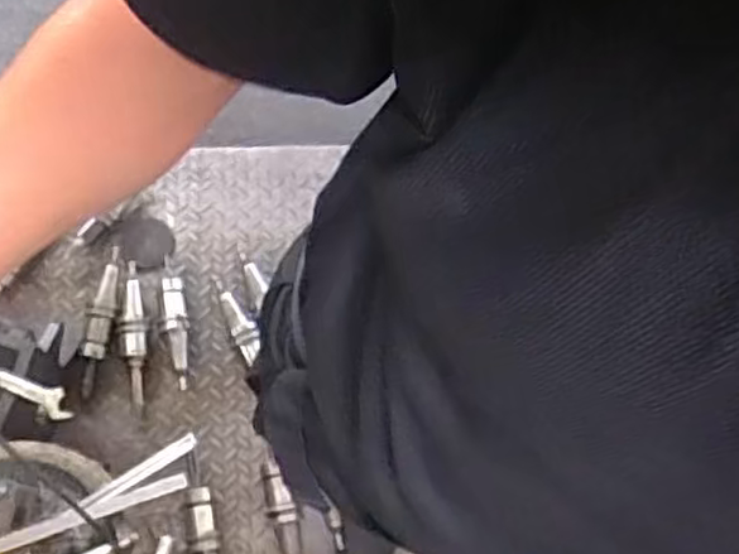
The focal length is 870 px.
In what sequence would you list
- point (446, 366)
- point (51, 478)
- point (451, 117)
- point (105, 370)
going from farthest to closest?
point (105, 370) → point (51, 478) → point (446, 366) → point (451, 117)

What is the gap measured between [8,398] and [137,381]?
0.230 metres

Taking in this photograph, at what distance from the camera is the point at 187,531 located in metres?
1.290

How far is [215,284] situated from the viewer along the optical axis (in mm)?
1418

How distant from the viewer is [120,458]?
1.338m

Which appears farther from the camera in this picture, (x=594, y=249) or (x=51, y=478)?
(x=51, y=478)

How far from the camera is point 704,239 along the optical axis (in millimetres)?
240

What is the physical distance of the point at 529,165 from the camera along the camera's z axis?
25.6 cm

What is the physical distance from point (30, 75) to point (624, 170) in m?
0.280

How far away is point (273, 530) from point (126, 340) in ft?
1.235

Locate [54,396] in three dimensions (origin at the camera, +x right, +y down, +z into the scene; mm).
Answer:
(-426, 163, 1147)

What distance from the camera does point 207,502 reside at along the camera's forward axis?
129.4 cm

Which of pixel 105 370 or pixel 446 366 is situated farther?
pixel 105 370

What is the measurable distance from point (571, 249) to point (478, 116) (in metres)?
0.049

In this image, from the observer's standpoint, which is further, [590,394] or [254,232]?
[254,232]

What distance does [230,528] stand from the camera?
1316 millimetres

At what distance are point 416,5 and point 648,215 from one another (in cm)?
8.6

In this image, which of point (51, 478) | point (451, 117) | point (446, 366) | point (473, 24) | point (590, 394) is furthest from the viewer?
point (51, 478)

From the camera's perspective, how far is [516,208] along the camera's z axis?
268mm

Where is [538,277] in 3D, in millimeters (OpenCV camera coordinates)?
(54, 0, 281)

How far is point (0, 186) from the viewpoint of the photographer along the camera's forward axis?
385 millimetres

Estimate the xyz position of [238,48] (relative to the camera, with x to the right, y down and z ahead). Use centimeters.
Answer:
(-5.3, -9.1, 34.4)
